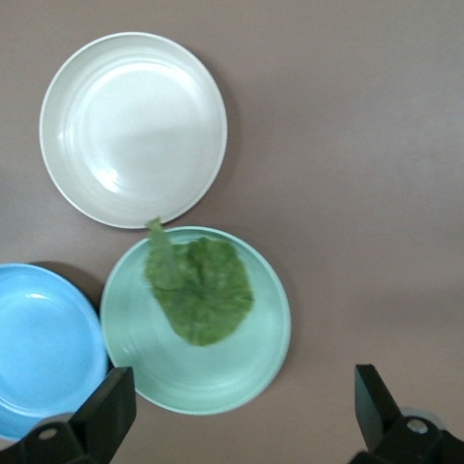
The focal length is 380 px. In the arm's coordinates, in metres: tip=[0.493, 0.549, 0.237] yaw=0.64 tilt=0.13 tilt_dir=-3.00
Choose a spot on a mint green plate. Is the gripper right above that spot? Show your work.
Mint green plate: pixel (187, 379)
Going straight down, the gripper lands at: (281, 282)
Error right in the picture: about -0.104 m
Error up in the picture: about -0.110 m
Picture right, in the arm's axes = (cos(yaw), sin(yaw)) = (cos(0.64), sin(0.64)) = (0.802, 0.597)
Picture up, in the arm's axes = (-sin(yaw), cos(yaw)) = (-0.597, 0.802)
Move = error right * picture right + error up * picture up = -0.104 * (0.802, 0.597) + (-0.110) * (-0.597, 0.802) = (-0.018, -0.150) m
Target = tip + move = (0.493, 0.549) + (-0.018, -0.150) = (0.475, 0.399) m
Length of the move = sqrt((-0.018)^2 + (-0.150)^2) = 0.151 m
Lined up (within 0.02 m)? 0.151 >= 0.02, so no
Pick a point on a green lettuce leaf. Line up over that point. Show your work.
Green lettuce leaf: pixel (197, 279)
Going straight down, the gripper lands at: (281, 282)
Error right in the picture: about -0.090 m
Error up in the picture: about 0.000 m
Picture right, in the arm's axes = (cos(yaw), sin(yaw)) = (cos(0.64), sin(0.64)) = (0.802, 0.597)
Picture up, in the arm's axes = (-sin(yaw), cos(yaw)) = (-0.597, 0.802)
Move = error right * picture right + error up * picture up = -0.090 * (0.802, 0.597) + 0.000 * (-0.597, 0.802) = (-0.072, -0.054) m
Target = tip + move = (0.493, 0.549) + (-0.072, -0.054) = (0.421, 0.495) m
Length of the move = sqrt((-0.072)^2 + (-0.054)^2) = 0.090 m
Already lined up (within 0.02 m)? 0.090 >= 0.02, so no
